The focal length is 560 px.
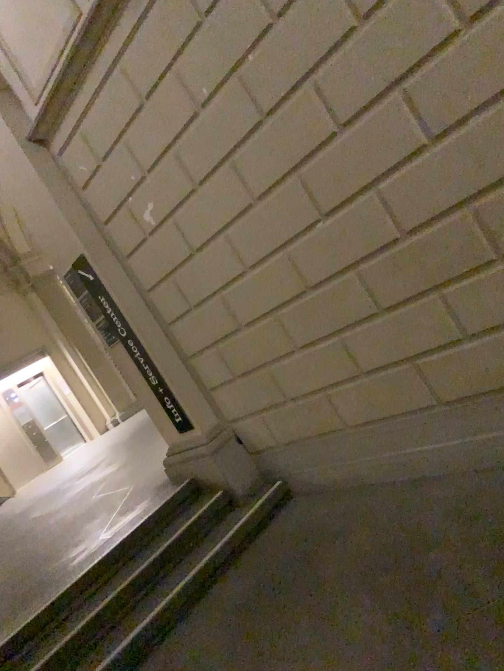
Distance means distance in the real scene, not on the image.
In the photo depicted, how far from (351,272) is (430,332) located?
483mm

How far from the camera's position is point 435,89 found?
217 cm

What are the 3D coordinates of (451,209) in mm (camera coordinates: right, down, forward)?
(846, -500, 2348)

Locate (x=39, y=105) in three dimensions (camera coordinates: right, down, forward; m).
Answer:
(-1.42, -1.51, 3.76)

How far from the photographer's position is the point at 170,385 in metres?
4.05

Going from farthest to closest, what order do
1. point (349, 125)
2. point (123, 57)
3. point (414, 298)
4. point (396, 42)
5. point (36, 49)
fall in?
point (36, 49) > point (123, 57) > point (414, 298) > point (349, 125) > point (396, 42)

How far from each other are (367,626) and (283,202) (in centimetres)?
196

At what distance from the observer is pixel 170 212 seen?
11.3 ft

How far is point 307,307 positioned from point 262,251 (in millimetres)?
396

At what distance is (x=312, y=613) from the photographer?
8.02 feet

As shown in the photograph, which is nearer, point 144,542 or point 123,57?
point 123,57

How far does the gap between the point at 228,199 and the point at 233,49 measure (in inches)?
29.7

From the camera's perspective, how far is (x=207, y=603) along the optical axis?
10.1 feet

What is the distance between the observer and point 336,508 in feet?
10.8

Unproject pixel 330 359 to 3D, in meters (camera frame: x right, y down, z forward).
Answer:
(0.45, 0.17, 3.15)

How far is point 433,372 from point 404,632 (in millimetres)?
1209

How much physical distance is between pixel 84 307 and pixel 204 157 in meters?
1.74

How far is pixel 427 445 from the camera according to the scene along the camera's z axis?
9.75ft

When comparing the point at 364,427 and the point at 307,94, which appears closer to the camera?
the point at 307,94

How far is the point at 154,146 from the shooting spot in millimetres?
3289

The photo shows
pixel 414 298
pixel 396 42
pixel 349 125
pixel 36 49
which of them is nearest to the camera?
pixel 396 42

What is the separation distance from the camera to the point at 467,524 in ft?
7.87

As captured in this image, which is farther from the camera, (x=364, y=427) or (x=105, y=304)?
(x=105, y=304)
